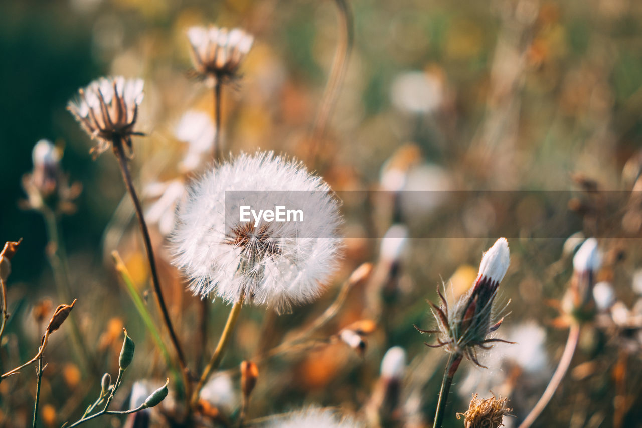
Q: Grasp planning: width of the dandelion seed near (262, 242)? A rough figure will do. Don't use digits.
A: Four centimetres.
Q: What's the depth of the green seed pod near (126, 352) in this frame? A rough figure will do. Don't use digits.
A: Thirteen centimetres.
